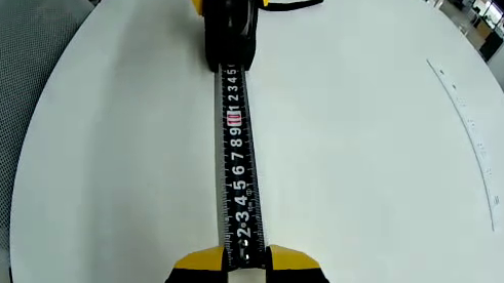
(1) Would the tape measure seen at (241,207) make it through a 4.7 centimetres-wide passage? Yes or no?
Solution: yes
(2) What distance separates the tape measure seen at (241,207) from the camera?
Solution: I'd estimate 123 millimetres.
